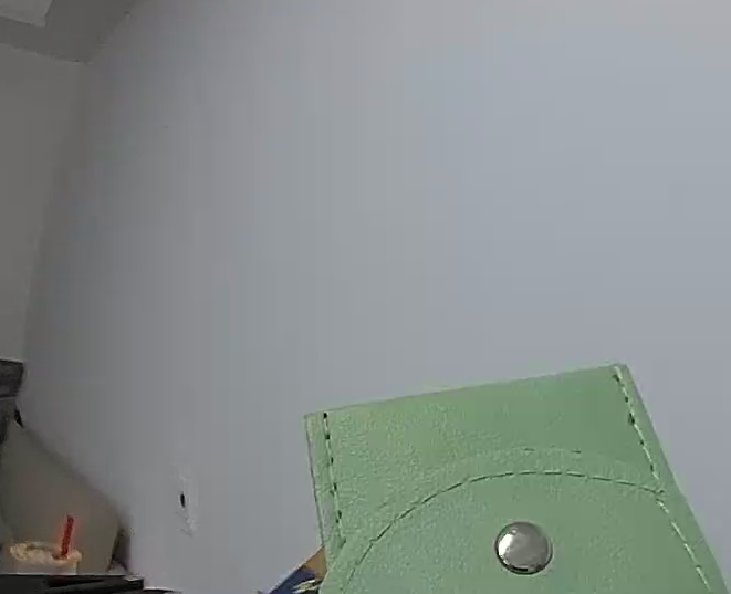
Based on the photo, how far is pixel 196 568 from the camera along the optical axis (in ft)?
3.586

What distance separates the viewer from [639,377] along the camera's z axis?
52.8 centimetres

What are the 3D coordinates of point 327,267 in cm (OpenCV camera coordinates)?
(-5.1, -4.0, 91.1)

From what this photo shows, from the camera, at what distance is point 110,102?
209.2cm

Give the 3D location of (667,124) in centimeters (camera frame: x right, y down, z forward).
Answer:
(25.9, -16.5, 55.7)

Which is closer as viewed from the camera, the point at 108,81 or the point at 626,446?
the point at 626,446

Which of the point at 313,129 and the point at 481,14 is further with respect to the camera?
the point at 313,129

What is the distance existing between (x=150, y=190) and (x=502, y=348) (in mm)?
1137

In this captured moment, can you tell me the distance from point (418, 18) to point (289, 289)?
41.5 centimetres

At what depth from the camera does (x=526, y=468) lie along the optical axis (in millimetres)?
117

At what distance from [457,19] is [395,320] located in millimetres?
389

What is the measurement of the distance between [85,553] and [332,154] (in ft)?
3.271

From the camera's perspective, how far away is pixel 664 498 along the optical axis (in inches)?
4.28

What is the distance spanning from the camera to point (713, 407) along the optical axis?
0.471 metres

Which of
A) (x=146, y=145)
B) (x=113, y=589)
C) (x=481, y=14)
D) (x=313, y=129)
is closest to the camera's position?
(x=113, y=589)

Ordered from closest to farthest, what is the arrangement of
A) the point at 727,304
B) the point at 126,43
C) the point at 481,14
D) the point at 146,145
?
the point at 727,304, the point at 481,14, the point at 146,145, the point at 126,43

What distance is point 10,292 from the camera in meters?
2.502

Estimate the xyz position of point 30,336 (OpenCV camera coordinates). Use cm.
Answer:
(-130.3, 8.9, 239.7)

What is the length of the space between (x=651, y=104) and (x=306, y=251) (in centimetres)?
52.3

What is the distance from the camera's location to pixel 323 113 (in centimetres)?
100.5

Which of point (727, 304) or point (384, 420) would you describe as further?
point (727, 304)

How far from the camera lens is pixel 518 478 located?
0.380 feet

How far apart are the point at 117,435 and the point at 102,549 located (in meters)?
0.257
